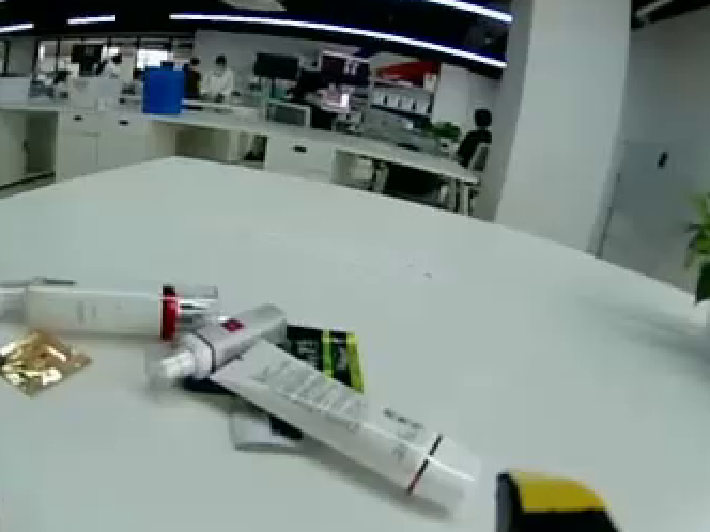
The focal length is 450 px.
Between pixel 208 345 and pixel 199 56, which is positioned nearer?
pixel 208 345

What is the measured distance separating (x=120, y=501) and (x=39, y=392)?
0.11 meters

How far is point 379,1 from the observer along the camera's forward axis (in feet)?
16.26

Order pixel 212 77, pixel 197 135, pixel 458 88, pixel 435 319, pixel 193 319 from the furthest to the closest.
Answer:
pixel 458 88, pixel 212 77, pixel 197 135, pixel 435 319, pixel 193 319

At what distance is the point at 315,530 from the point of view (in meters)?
0.21

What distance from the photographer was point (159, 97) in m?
2.60

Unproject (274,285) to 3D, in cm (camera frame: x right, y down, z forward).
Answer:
(-8.9, 2.1, 49.6)

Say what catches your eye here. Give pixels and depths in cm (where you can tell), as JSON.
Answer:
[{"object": "gold foil sachet", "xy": [37, 362], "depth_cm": 26.4}, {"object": "long white tube", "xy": [349, 417], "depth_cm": 26.4}, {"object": "dark flat packet", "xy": [321, 349], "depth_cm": 37.9}, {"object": "pale tube", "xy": [69, 304], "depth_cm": 30.2}, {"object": "red band", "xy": [170, 313]}]

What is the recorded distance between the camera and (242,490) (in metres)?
0.22

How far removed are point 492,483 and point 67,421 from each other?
0.28 metres

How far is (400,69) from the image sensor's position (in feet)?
17.53

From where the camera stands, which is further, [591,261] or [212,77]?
[212,77]

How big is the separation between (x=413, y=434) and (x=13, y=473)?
0.772 ft

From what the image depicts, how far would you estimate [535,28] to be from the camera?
2.22 metres

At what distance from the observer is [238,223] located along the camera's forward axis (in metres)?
0.69

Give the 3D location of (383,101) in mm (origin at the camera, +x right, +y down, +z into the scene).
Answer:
(423, -2014, 5315)

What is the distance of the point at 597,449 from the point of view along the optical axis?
33.2 cm

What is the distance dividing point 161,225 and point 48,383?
393mm
